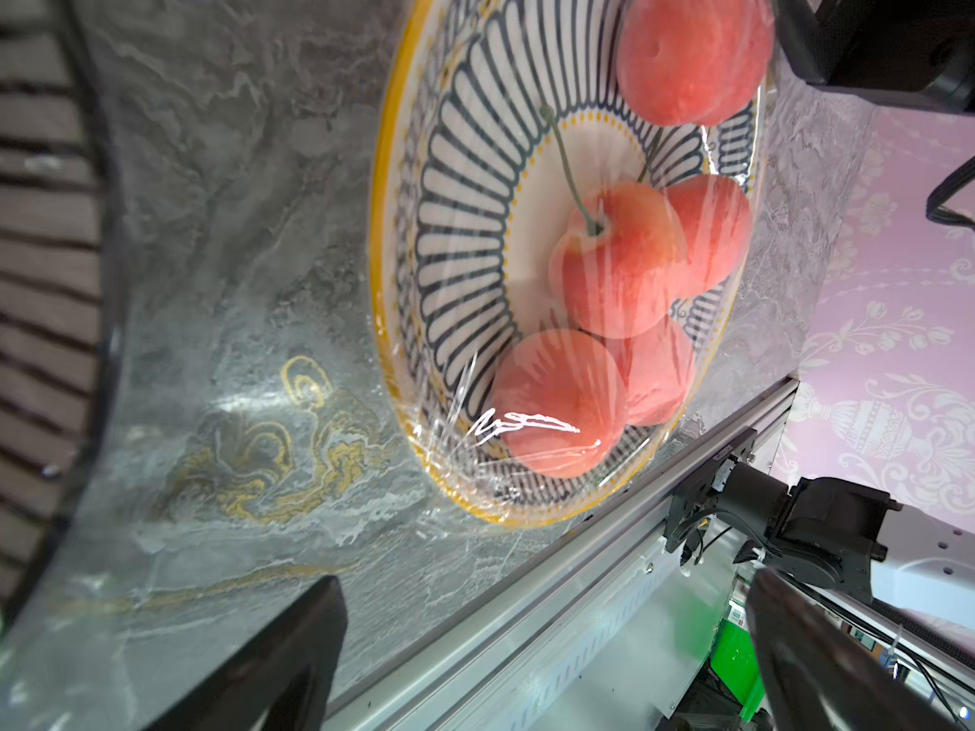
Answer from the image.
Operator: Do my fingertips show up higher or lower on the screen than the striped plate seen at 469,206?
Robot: lower
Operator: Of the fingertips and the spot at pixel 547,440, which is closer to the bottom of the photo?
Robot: the fingertips
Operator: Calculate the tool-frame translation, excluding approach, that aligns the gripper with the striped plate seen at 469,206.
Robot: left: 1.0 inches, then up: 2.8 inches
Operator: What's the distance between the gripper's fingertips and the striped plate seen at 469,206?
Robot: about 4.0 inches
